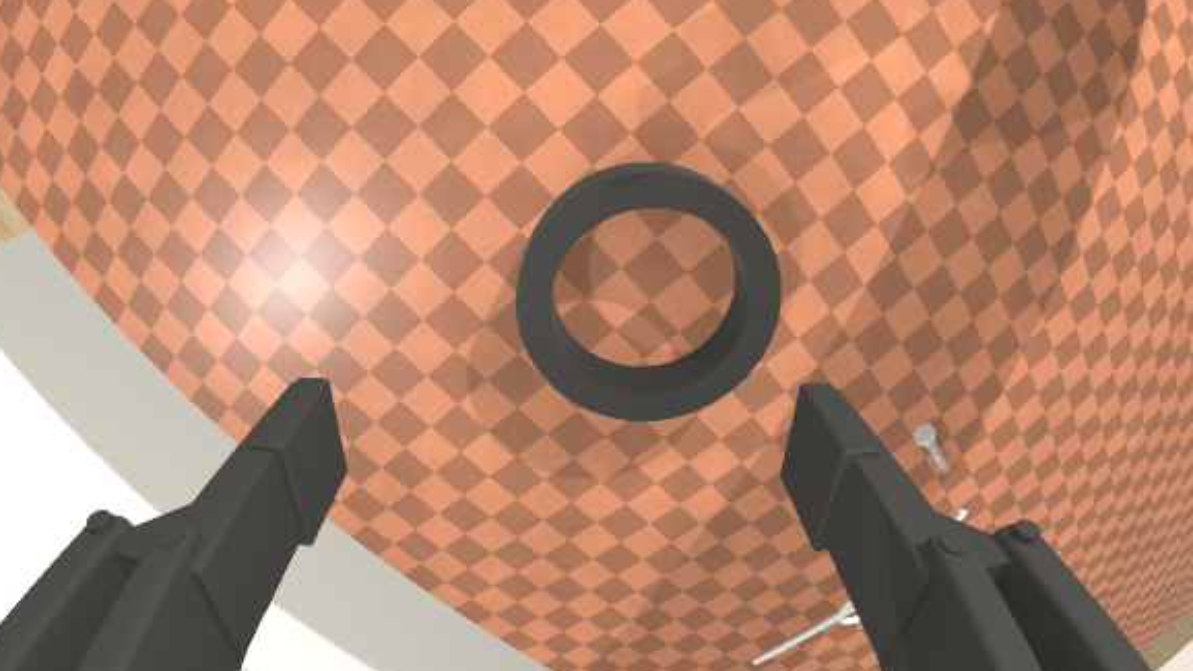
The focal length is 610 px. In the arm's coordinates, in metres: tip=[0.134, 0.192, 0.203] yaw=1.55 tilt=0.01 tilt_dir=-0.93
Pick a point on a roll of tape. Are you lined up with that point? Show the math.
Roll of tape: at (675, 376)
Spot straight below the gripper: (569, 246)
Gap right in the picture ≈ 0.045 m
Gap up in the picture ≈ -0.051 m
Picture right, in the arm's axes = (cos(yaw), sin(yaw)) = (cos(1.55), sin(1.55)) = (0.021, 1.000)
Picture up, in the arm's axes = (-sin(yaw), cos(yaw)) = (-1.000, 0.021)
Move = gap right × picture right + gap up × picture up = 0.045 × (0.021, 1.000) + (-0.051) × (-1.000, 0.021) = (0.052, 0.044) m
Goal = tip + move = (0.134, 0.192) + (0.052, 0.044) = (0.186, 0.236) m
Distance to move = √(0.052² + 0.044²) = 0.068 m
Lined up (within 0.02 m)? 0.068 ≥ 0.02, so no
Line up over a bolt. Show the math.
Bolt: at (927, 438)
Spot straight below the gripper: (569, 246)
Gap right in the picture ≈ 0.183 m
Gap up in the picture ≈ -0.090 m
Picture right, in the arm's axes = (cos(yaw), sin(yaw)) = (cos(1.55), sin(1.55)) = (0.021, 1.000)
Picture up, in the arm's axes = (-sin(yaw), cos(yaw)) = (-1.000, 0.021)
Move = gap right × picture right + gap up × picture up = 0.183 × (0.021, 1.000) + (-0.090) × (-1.000, 0.021) = (0.094, 0.181) m
Goal = tip + move = (0.134, 0.192) + (0.094, 0.181) = (0.228, 0.373) m
Distance to move = √(0.094² + 0.181²) = 0.204 m
Lined up before the move (within 0.02 m)? 0.204 ≥ 0.02, so no
